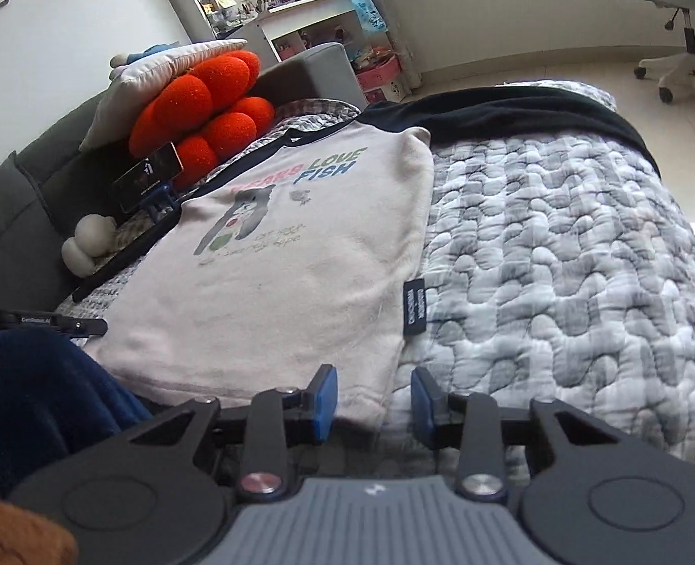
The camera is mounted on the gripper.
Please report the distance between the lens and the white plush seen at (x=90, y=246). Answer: about 28.7 inches
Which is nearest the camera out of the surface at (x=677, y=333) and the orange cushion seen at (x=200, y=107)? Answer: the surface at (x=677, y=333)
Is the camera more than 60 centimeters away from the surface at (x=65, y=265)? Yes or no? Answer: yes
